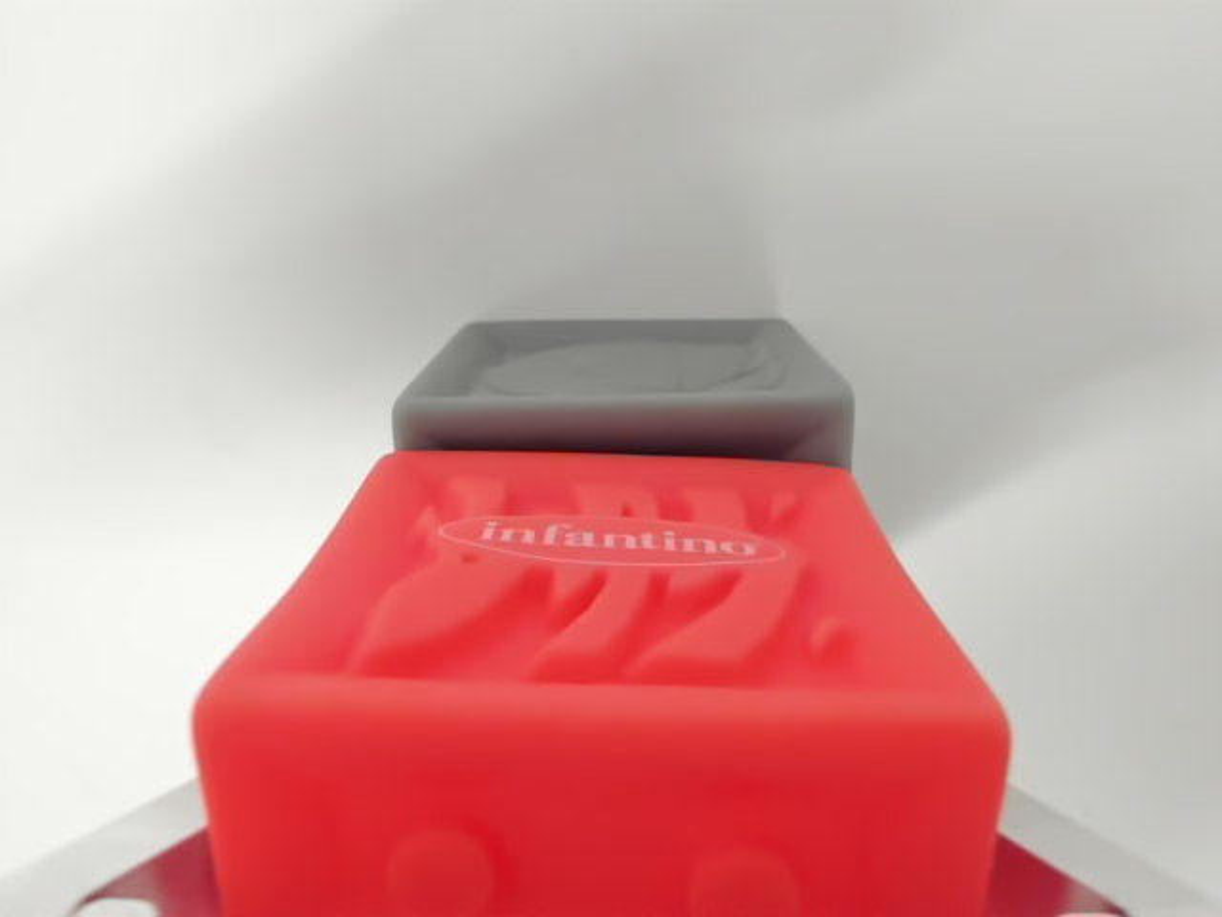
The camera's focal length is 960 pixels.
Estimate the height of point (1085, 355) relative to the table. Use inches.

0.0 in.

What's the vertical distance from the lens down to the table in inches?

6.3 in.

